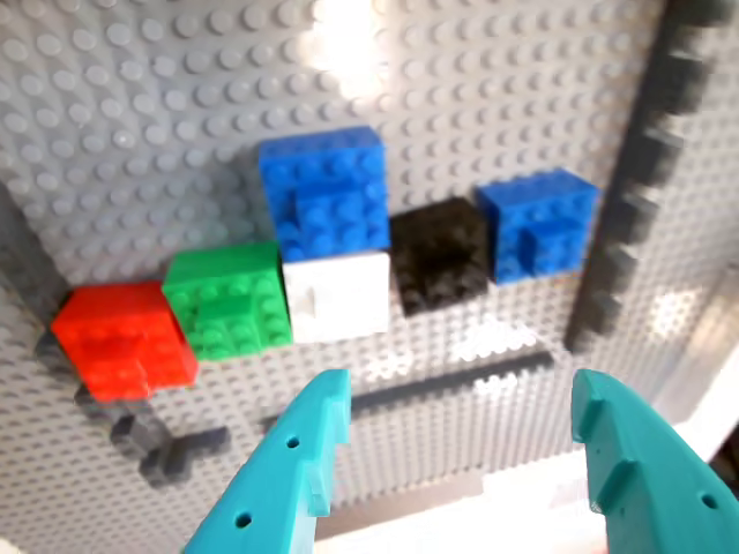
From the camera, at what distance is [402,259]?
0.396 feet

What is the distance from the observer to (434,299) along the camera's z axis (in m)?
0.127

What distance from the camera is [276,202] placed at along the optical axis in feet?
0.332

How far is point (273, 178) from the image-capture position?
97 mm

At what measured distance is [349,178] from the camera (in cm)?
10.0

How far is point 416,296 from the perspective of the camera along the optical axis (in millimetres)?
127
